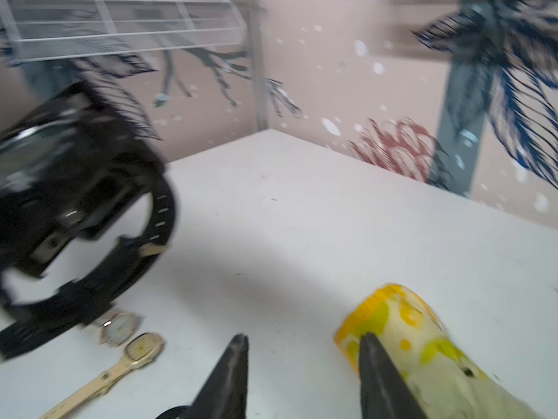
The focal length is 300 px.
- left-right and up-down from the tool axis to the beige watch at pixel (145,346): left 18 centimeters, down 22 centimeters
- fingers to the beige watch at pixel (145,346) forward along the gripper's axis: 16 centimeters
